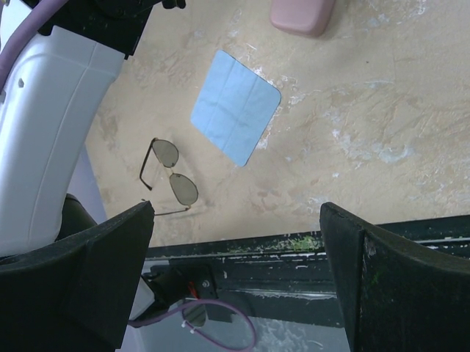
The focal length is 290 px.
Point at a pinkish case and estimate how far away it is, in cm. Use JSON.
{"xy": [304, 17], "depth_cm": 33.8}
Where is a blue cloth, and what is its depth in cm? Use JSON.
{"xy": [237, 103], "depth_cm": 44.6}
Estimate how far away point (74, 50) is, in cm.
17.7
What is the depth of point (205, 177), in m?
0.52
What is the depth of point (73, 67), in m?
0.18
